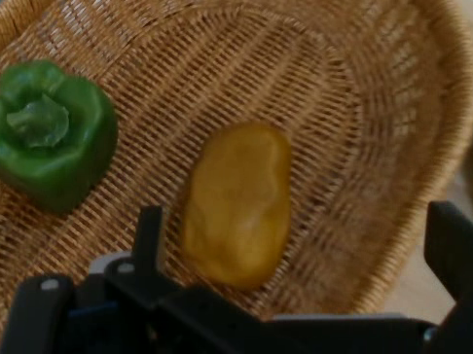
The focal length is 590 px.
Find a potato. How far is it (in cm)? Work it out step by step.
Position in the image: (239, 204)
Edge pixels: (227, 285), (249, 122)
Size in the image = sqrt((249 - 227)^2 + (285 - 122)^2) = 164 px
Physical size: about 8.8 cm
Depth = focal length * physical size / size in the image = 590 * 8.8 / 164 = 31.7 cm
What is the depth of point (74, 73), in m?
0.40
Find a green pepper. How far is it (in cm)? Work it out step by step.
Position in the image: (45, 131)
Edge pixels: (6, 183), (87, 80)
Size in the image = sqrt((87 - 6)^2 + (183 - 80)^2) = 131 px
Physical size: about 6.9 cm
Depth = focal length * physical size / size in the image = 590 * 6.9 / 131 = 31.1 cm
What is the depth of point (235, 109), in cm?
38.5
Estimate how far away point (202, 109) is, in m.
0.39
